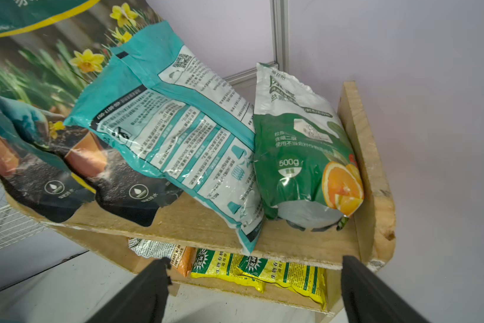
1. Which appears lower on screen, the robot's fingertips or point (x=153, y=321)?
Point (x=153, y=321).
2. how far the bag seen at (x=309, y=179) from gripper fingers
About 0.07 m.
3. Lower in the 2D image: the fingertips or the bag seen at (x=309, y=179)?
The fingertips.
